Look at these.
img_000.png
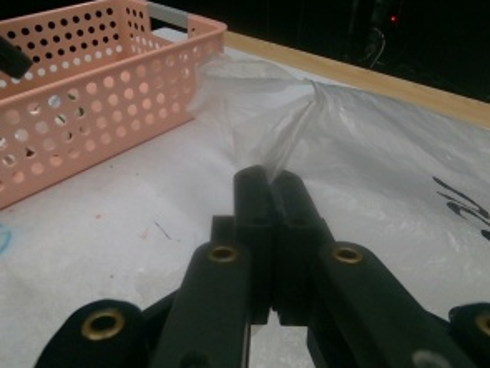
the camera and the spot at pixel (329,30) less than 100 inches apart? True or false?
true
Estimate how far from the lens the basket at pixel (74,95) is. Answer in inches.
10.7 inches
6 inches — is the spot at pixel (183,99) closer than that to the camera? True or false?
false
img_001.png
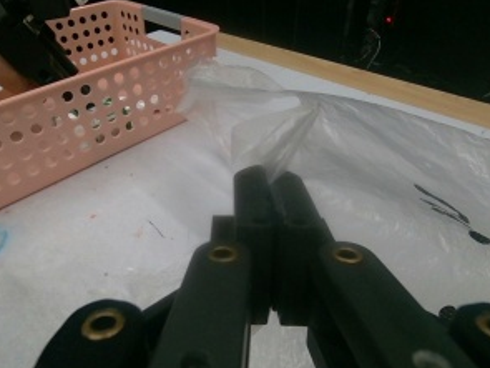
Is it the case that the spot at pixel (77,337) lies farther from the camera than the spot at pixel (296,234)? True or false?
false
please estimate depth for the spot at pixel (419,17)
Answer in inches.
65.5 inches
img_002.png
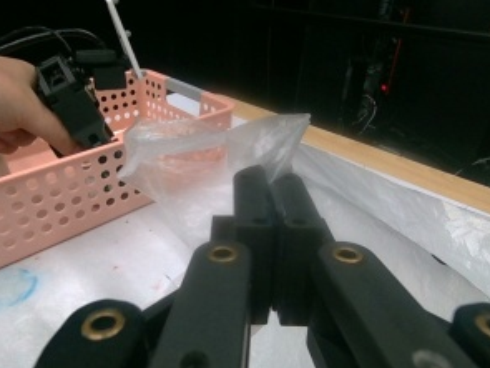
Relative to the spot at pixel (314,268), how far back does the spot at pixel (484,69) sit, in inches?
54.8 inches
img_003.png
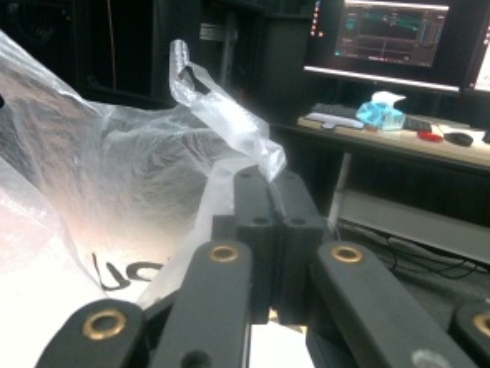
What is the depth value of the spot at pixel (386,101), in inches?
48.8 inches
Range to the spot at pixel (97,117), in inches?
6.9 inches
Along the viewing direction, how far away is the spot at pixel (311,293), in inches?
3.0 inches
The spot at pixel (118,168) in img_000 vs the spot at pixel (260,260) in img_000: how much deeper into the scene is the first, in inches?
9.0 inches
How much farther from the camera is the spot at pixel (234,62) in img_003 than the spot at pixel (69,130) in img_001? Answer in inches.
69.1 inches
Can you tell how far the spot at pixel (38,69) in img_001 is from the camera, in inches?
12.0 inches
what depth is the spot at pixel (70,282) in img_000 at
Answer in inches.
8.6 inches
